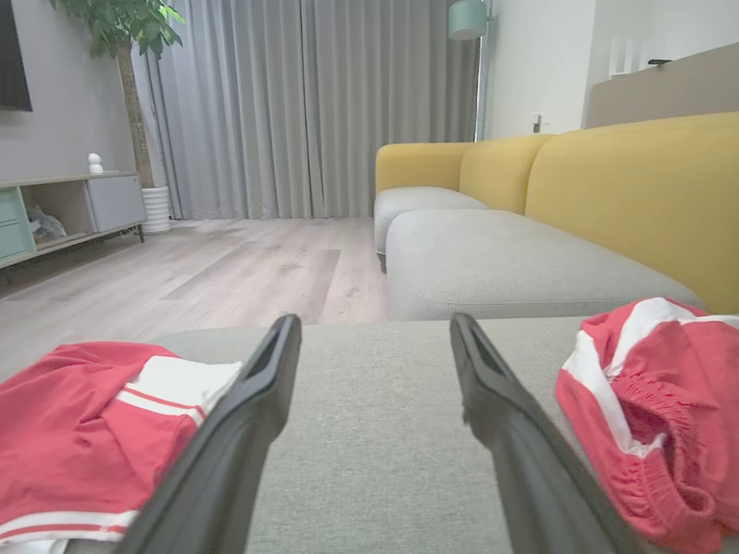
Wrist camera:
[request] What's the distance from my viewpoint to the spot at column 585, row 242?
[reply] Approximately 102.9 cm.
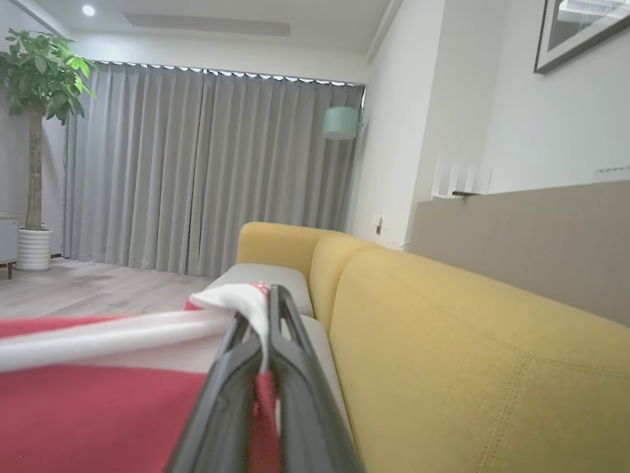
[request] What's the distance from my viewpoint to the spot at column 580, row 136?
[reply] Approximately 115.1 cm.
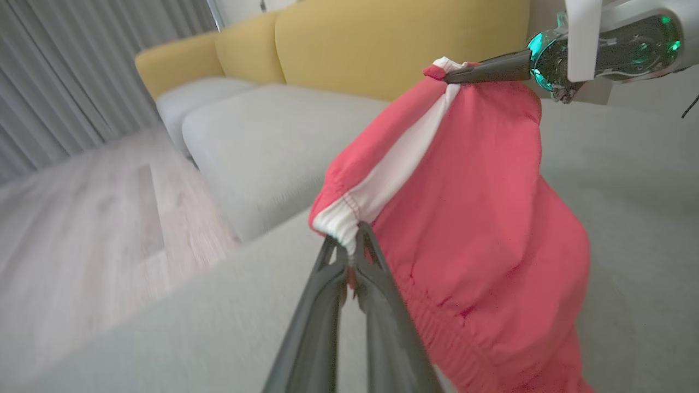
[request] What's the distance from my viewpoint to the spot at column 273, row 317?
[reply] Approximately 26.6 cm.
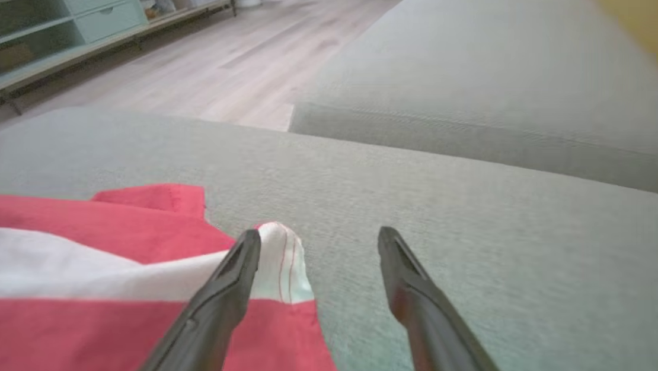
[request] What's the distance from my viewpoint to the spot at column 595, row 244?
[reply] Approximately 17.1 cm.
